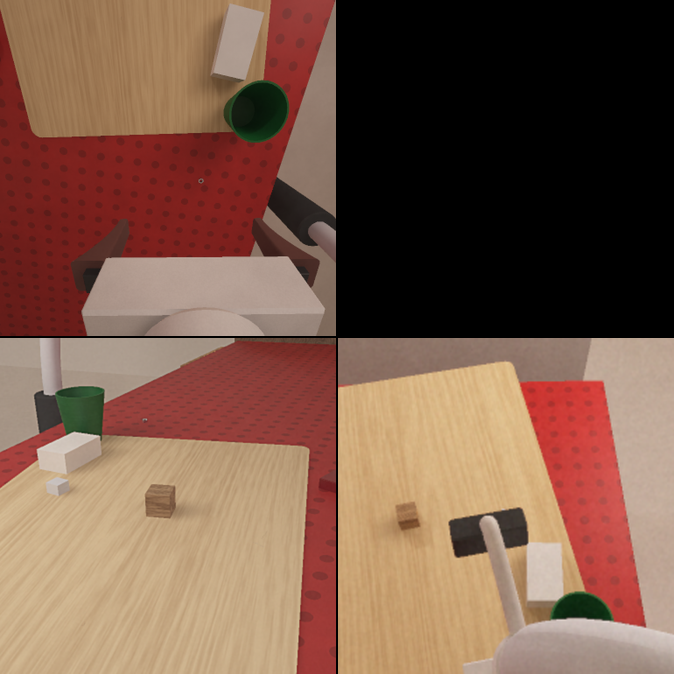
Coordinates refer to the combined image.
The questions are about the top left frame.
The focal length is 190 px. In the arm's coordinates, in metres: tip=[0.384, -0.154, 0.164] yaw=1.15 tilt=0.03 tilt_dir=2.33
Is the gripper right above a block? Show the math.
Block: at (236, 43)
Going straight down, the gripper lands at: (182, 158)
Offset right in the picture ≈ 0.084 m
Offset up in the picture ≈ 0.196 m
Picture right, in the arm's axes = (cos(yaw), sin(yaw)) = (cos(1.15), sin(1.15)) = (0.408, 0.913)
Picture up, in the arm's axes = (-sin(yaw), cos(yaw)) = (-0.913, 0.408)
Move = offset right · picture right + offset up · picture up = 0.084 · (0.408, 0.913) + 0.196 · (-0.913, 0.408) = (-0.145, 0.157) m
Target = tip + move = (0.384, -0.154) + (-0.145, 0.157) = (0.239, 0.003) m
Distance to move = √((-0.145)² + 0.157²) = 0.214 m
Lined up (within 0.02 m)? 0.214 ≥ 0.02, so no
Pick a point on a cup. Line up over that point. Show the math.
Cup: at (257, 111)
Going straight down, the gripper lands at: (182, 158)
Offset right in the picture ≈ 0.138 m
Offset up in the picture ≈ 0.093 m
Picture right, in the arm's axes = (cos(yaw), sin(yaw)) = (cos(1.15), sin(1.15)) = (0.408, 0.913)
Picture up, in the arm's axes = (-sin(yaw), cos(yaw)) = (-0.913, 0.408)
Move = offset right · picture right + offset up · picture up = 0.138 · (0.408, 0.913) + 0.093 · (-0.913, 0.408) = (-0.029, 0.164) m
Target = tip + move = (0.384, -0.154) + (-0.029, 0.164) = (0.355, 0.010) m
Distance to move = √((-0.029)² + 0.164²) = 0.167 m
Lined up to begin with (within 0.02 m)? 0.167 ≥ 0.02, so no
